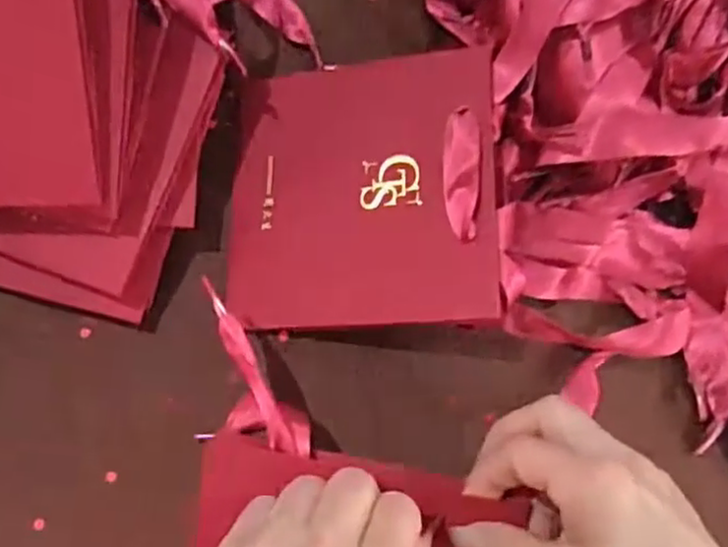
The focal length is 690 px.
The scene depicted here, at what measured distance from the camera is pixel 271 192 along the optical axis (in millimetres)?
360

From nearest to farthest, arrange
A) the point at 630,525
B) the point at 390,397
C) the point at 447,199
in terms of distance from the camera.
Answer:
the point at 630,525 → the point at 447,199 → the point at 390,397

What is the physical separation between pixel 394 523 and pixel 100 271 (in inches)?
7.29

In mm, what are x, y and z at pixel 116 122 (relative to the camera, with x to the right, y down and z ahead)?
(-111, -68, 308)

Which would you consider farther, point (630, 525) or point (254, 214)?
point (254, 214)

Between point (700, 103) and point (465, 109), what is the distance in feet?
0.40

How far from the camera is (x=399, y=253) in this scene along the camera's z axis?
332 mm

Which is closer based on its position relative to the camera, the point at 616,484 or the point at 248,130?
the point at 616,484

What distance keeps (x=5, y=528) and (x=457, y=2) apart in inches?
14.31

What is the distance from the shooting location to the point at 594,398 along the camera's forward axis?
33.6cm

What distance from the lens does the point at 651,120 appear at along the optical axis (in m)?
0.33

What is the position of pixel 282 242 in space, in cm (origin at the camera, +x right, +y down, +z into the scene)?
(-4.2, -1.6, 35.3)

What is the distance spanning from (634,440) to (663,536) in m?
0.13

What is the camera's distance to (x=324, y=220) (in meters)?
0.35

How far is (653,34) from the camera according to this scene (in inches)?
13.49

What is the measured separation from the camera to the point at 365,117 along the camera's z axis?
356 millimetres

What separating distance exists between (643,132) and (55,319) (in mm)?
303

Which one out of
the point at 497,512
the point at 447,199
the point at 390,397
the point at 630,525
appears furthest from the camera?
the point at 390,397

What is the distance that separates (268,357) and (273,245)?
0.06 metres

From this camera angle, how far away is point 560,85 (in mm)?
344

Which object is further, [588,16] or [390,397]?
[390,397]

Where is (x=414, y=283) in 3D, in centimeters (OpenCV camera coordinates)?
(2.4, 0.5, 32.6)

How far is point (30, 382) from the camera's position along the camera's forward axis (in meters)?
0.34
